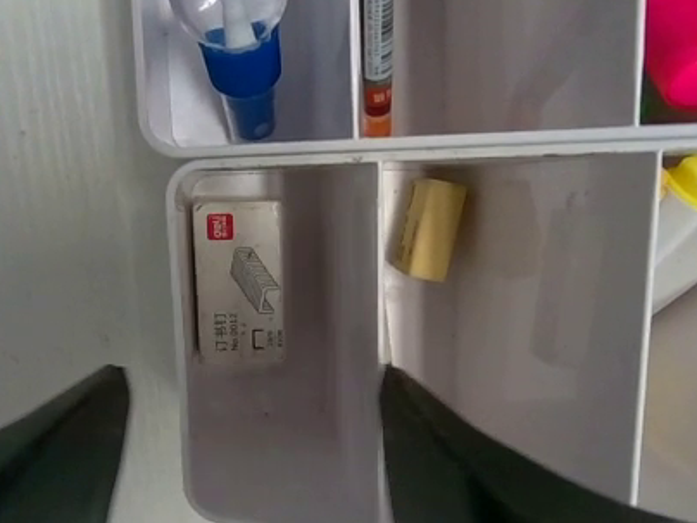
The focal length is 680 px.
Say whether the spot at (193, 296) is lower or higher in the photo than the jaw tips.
higher
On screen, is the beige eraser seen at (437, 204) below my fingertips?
no
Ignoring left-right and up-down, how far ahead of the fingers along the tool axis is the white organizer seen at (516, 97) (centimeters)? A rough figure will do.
7
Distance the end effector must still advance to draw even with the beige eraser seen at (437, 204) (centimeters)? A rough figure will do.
8
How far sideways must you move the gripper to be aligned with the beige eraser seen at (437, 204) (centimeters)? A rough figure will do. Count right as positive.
+6
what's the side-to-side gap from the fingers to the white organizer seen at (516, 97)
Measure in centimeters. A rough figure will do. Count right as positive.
+7
